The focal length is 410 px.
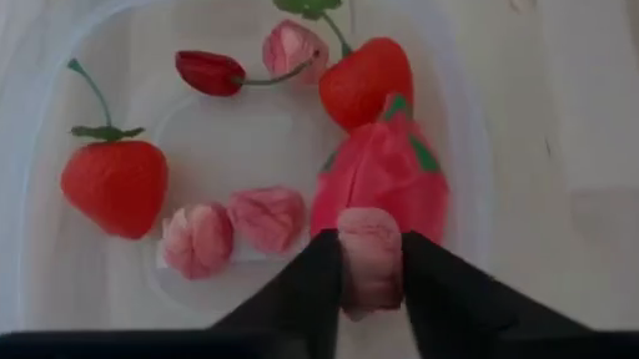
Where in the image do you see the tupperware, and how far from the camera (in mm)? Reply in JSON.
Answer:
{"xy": [13, 116], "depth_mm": 212}

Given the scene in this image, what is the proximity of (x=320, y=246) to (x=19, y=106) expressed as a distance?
203 mm

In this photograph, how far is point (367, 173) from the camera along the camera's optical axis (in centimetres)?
12.7

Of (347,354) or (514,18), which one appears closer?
(347,354)

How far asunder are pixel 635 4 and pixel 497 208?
12.8 centimetres

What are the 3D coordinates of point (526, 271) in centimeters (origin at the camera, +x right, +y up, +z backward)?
(8.8, -3.9, -16.8)

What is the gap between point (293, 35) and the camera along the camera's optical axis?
17.4 cm

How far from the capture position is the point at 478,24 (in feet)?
0.651

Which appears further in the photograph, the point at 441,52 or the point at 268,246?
the point at 441,52

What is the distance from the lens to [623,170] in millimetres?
174

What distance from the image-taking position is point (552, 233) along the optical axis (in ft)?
0.560

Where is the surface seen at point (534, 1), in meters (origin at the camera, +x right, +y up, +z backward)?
(0.108, 0.090, -0.199)

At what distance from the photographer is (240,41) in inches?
8.21

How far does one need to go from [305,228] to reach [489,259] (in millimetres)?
80

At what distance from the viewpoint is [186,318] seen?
0.175 m

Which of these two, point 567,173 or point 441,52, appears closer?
point 567,173

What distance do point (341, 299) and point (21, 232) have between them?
175 mm

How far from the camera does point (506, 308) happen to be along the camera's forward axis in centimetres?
6.3
